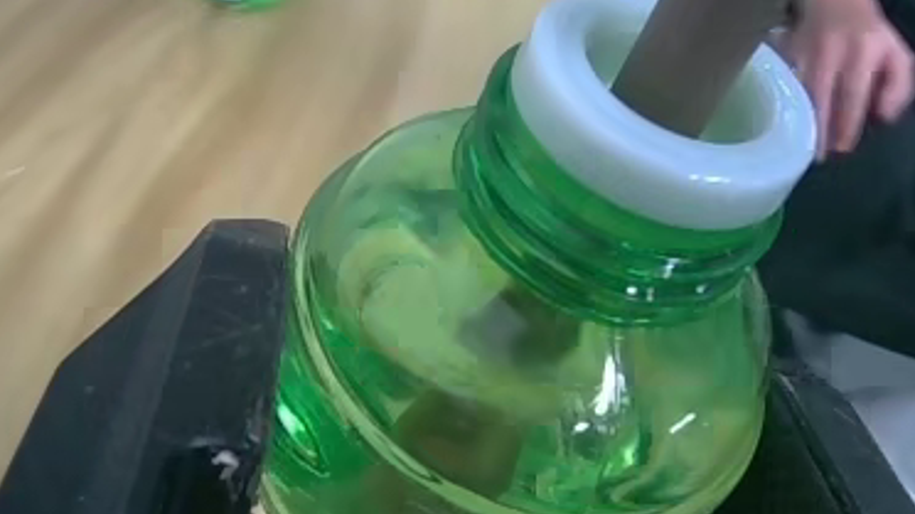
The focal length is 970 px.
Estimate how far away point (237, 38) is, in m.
0.360
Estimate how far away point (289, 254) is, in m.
0.083
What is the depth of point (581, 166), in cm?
6.1
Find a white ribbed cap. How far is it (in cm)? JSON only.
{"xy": [724, 180], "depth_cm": 5.9}
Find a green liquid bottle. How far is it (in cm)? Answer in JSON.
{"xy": [522, 389], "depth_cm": 6.9}
